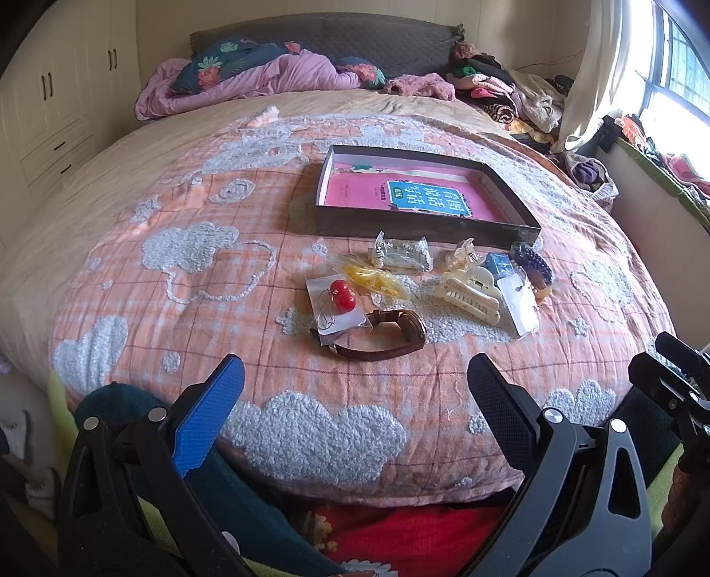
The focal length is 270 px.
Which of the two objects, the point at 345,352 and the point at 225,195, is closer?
the point at 345,352

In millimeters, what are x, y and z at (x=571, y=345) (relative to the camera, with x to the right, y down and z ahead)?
(243, 70, 228)

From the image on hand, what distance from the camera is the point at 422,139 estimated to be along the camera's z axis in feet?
2.08

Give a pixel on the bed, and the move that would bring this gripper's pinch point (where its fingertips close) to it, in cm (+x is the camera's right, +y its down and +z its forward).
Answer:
(133,213), offset (-38.6, -15.5, 22.2)

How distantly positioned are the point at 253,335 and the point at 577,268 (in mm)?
437

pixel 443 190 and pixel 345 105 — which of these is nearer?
pixel 443 190

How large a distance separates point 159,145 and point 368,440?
99.2 cm

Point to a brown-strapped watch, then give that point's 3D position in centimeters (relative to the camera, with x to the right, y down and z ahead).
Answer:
[391,337], at (3.3, 4.9, 23.8)

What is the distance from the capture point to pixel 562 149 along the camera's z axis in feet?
4.00

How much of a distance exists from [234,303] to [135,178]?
0.55 meters

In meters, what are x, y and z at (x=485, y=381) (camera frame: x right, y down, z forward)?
(0.051, 0.039, 0.093)

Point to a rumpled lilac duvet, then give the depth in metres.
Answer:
(275, 80), 1.154 metres

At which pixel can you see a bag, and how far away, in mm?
(373, 275), 264 mm

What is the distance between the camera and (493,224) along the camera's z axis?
0.30m

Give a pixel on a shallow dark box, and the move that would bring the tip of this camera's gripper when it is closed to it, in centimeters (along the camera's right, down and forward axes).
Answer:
(426, 229), offset (8.6, -9.7, 18.0)

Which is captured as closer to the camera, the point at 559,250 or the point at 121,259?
the point at 121,259

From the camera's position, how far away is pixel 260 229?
0.32 m

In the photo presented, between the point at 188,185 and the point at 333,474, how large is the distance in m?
0.45

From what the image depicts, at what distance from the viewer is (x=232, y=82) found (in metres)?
1.08

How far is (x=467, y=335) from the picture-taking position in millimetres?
241

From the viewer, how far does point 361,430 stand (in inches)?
7.57

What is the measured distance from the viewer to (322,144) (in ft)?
1.72
